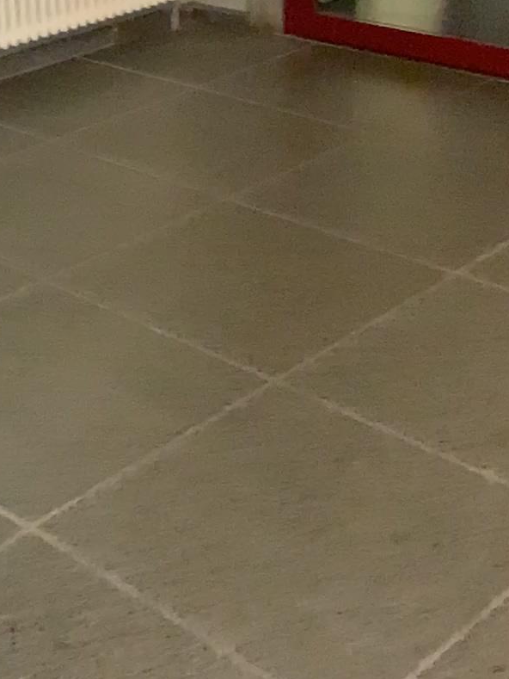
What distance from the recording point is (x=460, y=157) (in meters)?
3.98

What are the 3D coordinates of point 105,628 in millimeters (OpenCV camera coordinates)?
(-235, 452, 2187)

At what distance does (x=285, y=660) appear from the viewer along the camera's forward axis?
2135 millimetres

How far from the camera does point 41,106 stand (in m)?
4.41

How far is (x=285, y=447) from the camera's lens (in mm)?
2656

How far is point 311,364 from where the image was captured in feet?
9.62

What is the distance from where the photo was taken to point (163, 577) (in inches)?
90.8

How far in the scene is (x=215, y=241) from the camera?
11.4ft

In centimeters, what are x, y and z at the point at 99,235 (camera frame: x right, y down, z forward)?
(-40, -27, 351)

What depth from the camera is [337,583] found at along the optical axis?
90.6 inches

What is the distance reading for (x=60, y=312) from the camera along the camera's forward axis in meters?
3.13
